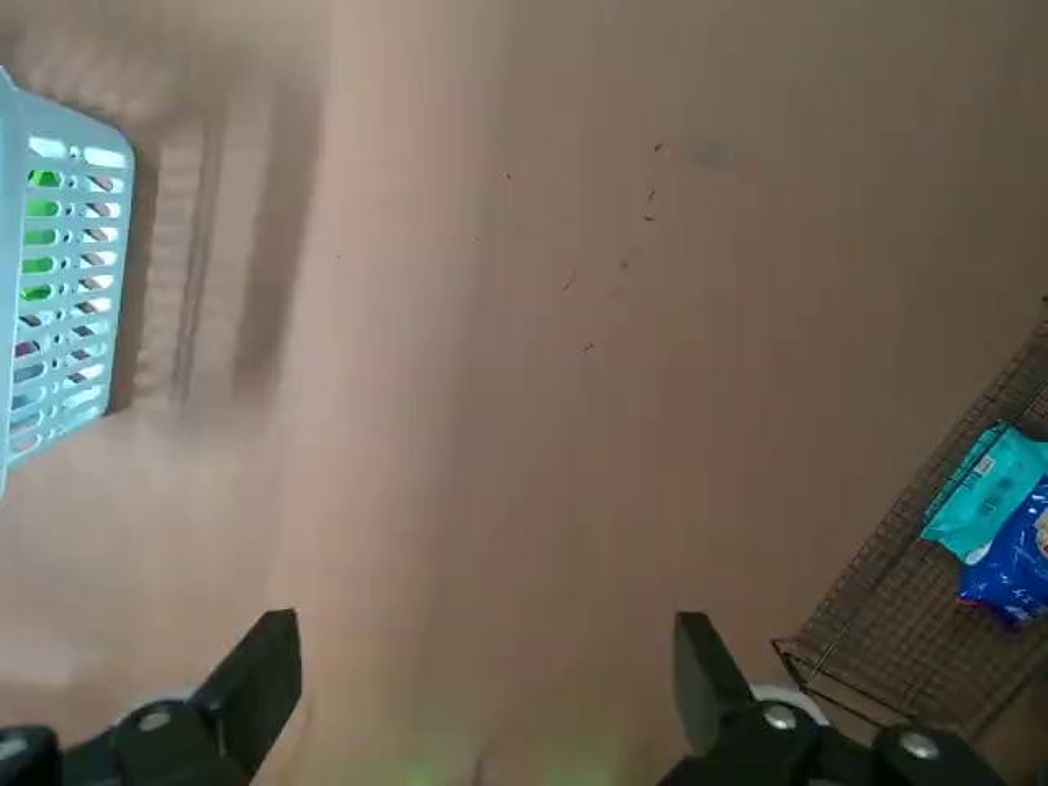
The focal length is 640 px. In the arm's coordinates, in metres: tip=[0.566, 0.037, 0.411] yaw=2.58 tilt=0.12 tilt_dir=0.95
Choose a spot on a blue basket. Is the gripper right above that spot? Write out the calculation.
Blue basket: at (67, 167)
Spot straight below the gripper: (520, 351)
Offset right in the picture: about -0.297 m
Offset up in the picture: about 0.144 m
Picture right, in the arm's axes = (cos(yaw), sin(yaw)) = (cos(2.58), sin(2.58)) = (-0.846, 0.533)
Picture up, in the arm's axes = (-sin(yaw), cos(yaw)) = (-0.533, -0.846)
Move = offset right * picture right + offset up * picture up = -0.297 * (-0.846, 0.533) + 0.144 * (-0.533, -0.846) = (0.175, -0.280) m
Goal = tip + move = (0.566, 0.037) + (0.175, -0.280) = (0.741, -0.243) m
Length of the move = sqrt(0.175^2 + (-0.280)^2) = 0.330 m
Lined up (within 0.02 m)? 0.330 >= 0.02, so no
